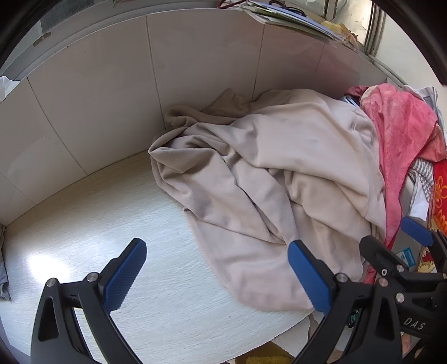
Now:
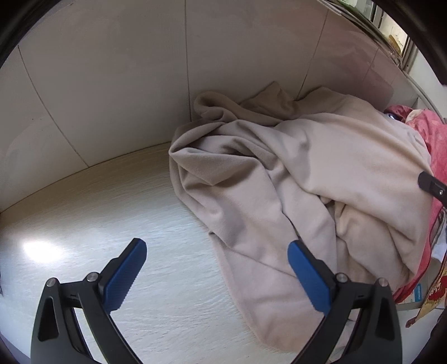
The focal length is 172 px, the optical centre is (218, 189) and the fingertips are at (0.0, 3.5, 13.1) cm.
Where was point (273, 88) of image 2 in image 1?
[227, 95]
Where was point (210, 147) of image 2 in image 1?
[177, 145]
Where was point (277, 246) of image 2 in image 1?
[236, 213]
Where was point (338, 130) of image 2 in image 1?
[279, 117]
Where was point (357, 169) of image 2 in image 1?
[296, 142]
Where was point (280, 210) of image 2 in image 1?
[234, 184]
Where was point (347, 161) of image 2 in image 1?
[287, 137]
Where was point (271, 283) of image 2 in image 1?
[237, 245]
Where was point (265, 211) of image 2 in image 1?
[222, 186]
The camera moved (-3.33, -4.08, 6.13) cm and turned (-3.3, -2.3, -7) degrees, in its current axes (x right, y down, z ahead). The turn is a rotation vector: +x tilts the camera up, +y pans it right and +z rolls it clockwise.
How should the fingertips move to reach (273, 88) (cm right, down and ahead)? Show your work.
Match in image 1: (227, 95)
Lens distortion: too large to triangulate
Estimated depth ≈ 22.4 cm
Right of the camera ≈ 8.6 cm
Down from the camera ≈ -15.6 cm
Offset = (right, down, depth) − fingertips = (8.6, -15.6, 22.4) − (0.0, 3.5, 13.1) = (8.6, -19.1, 9.3) cm
Is that point where the fingertips would close? no
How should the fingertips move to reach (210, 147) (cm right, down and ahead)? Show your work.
Match in image 1: (177, 145)
Lens distortion: too large to triangulate
Estimated depth ≈ 19.2 cm
Right of the camera = (x − centre x) × depth / focal length = (210 − 218) × 19.2 / 172 = -0.9 cm
Down from the camera = (y − centre y) × depth / focal length = (147 − 189) × 19.2 / 172 = -4.7 cm
Offset = (right, down, depth) − fingertips = (-0.9, -4.7, 19.2) − (0.0, 3.5, 13.1) = (-0.9, -8.2, 6.1) cm
Is that point where the fingertips would close? no
